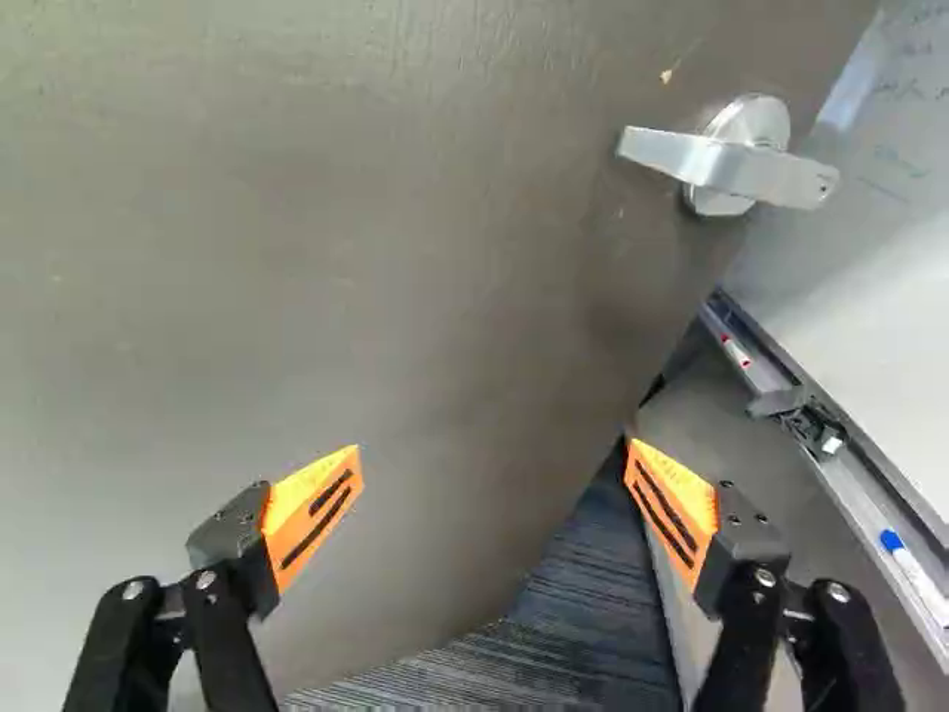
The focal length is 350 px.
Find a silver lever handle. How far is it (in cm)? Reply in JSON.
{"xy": [736, 166], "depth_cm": 20.6}
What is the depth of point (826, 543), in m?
0.688
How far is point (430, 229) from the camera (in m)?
0.236
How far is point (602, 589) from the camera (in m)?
0.985
